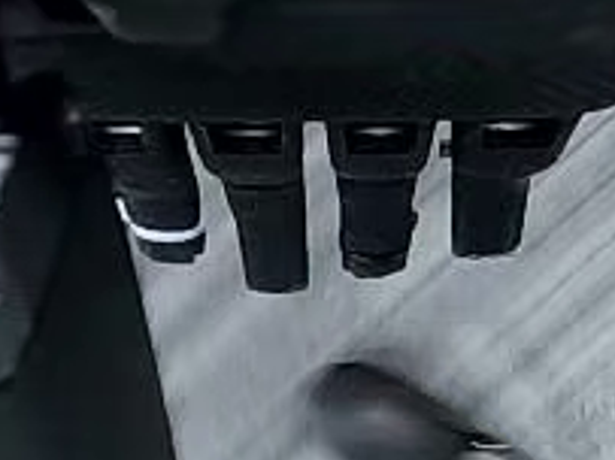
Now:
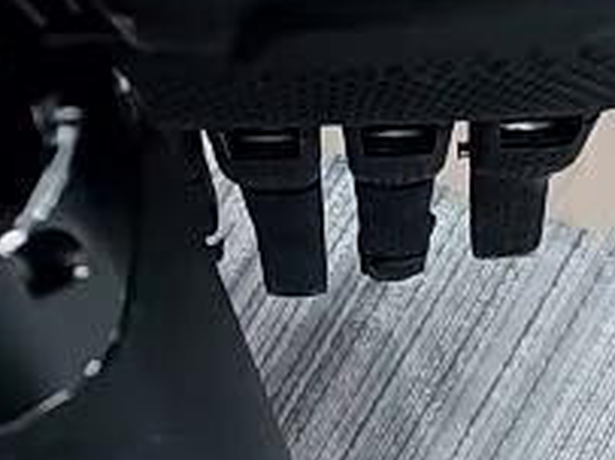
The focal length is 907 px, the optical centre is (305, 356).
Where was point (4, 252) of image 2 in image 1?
moved
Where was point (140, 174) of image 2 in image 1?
on the gripper
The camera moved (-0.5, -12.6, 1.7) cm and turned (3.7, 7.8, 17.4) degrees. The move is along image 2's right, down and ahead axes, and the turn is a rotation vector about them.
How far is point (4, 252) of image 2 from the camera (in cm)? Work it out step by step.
In image 1: it moved, so can't triangulate
Depth by eye ≈ 6.1 cm
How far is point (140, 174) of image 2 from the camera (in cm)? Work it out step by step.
In image 1: it moves with the camera, so can't triangulate
Depth by eye ≈ 6.6 cm
